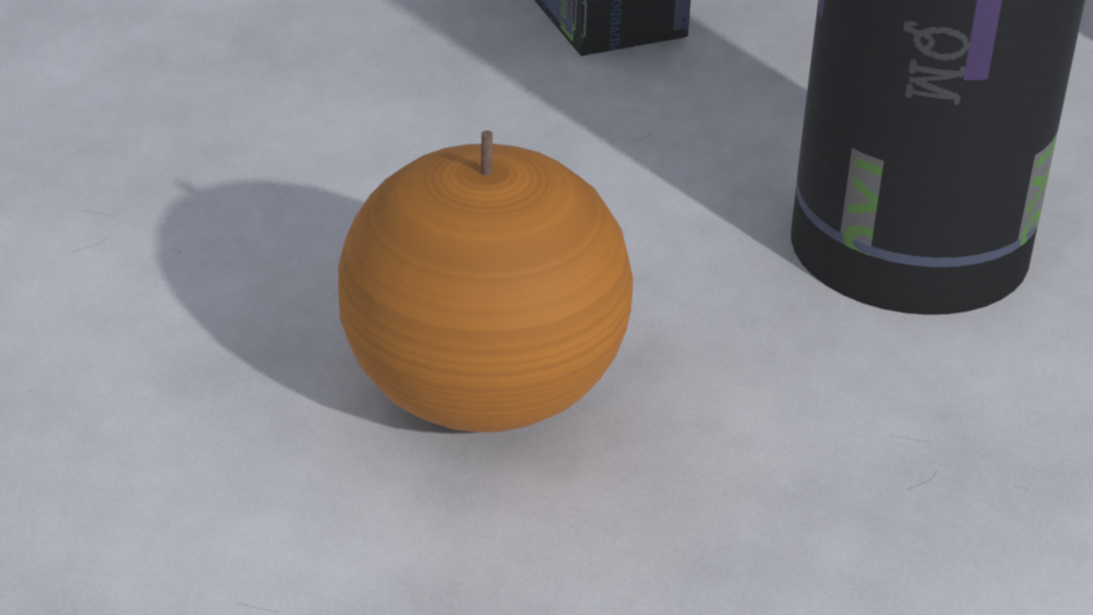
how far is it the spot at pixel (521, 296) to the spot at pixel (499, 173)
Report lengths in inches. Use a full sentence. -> The estimated distance from the spot at pixel (499, 173) to the spot at pixel (521, 296) is 1.2 inches.
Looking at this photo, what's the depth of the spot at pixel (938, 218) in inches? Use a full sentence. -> The depth of the spot at pixel (938, 218) is 19.4 inches.
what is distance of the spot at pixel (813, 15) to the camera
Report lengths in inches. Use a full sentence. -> Along the camera's viewing axis, the spot at pixel (813, 15) is 25.1 inches out.
